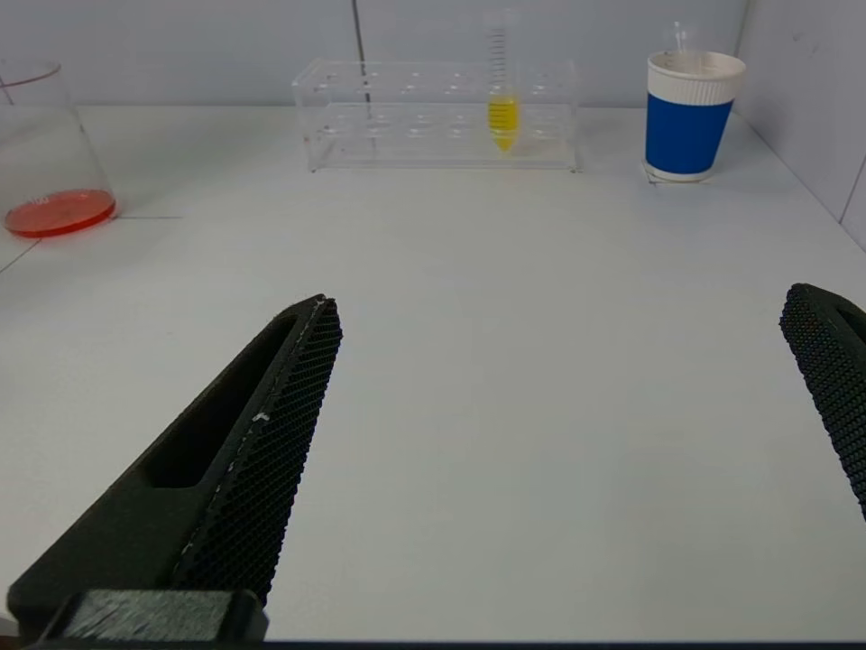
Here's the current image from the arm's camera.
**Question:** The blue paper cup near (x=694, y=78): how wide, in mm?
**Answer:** Roughly 63 millimetres.

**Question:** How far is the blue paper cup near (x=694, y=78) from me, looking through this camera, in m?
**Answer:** 0.441 metres or so.

